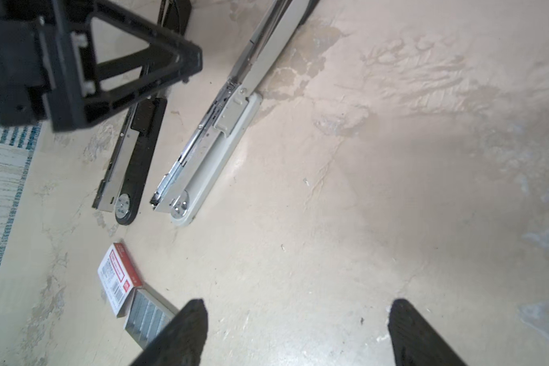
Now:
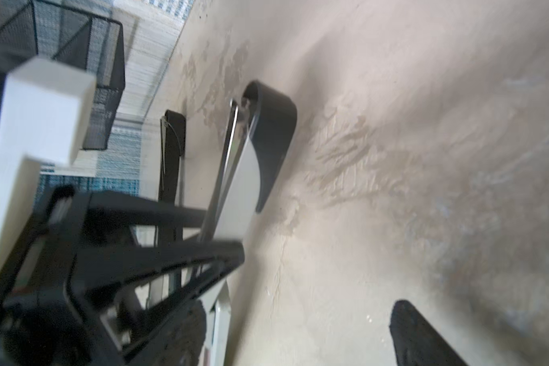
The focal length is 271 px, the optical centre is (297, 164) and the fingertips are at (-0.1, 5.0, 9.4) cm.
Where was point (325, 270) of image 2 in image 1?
[389, 165]
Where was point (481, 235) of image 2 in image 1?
[544, 147]
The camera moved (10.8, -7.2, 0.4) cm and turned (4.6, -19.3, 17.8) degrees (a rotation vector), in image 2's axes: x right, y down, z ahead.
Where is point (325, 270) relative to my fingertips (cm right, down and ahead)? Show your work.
In image 1: (389, 165)
Lens distortion: small
With the camera's turn undone = (389, 165) rotated by (-4.6, 19.3, -17.8) degrees = (506, 139)
Shift in x = 506 - 325 = 181 px
Pixels from centre = 506 - 297 = 209 px
Depth = (focal length · move right - pixels from centre · move ahead) / shift = (271 · 10.8 - 209 · 0.4) / 181 = (2926.8 - 83.6) / 181 = 2843.2 / 181 = 15.7 cm
Right of the camera ≈ 1.6 cm
Down from the camera ≈ 5.8 cm
Offset = (right, down, depth) - fingertips = (1.6, 5.8, 15.7) - (-0.1, 5.0, 9.4) = (1.7, 0.8, 6.3) cm
Between the fingers? no
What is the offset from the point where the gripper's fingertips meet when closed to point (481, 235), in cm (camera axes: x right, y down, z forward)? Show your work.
In image 1: (544, 147)
Lens distortion: small
With the camera's turn undone = (544, 147) rotated by (-4.6, 19.3, -17.8) degrees = (761, 34)
Shift in x = 761 - 481 = 280 px
Pixels from centre = 761 - 297 = 464 px
Depth = (focal length · move right - pixels from centre · move ahead) / shift = (271 · 10.8 - 464 · 0.4) / 280 = (2926.8 - 185.6) / 280 = 2741.2 / 280 = 9.8 cm
Right of the camera ≈ 6.7 cm
Down from the camera ≈ 2.4 cm
Offset = (right, down, depth) - fingertips = (6.7, 2.4, 9.8) - (-0.1, 5.0, 9.4) = (6.8, -2.6, 0.4) cm
Between the fingers? no
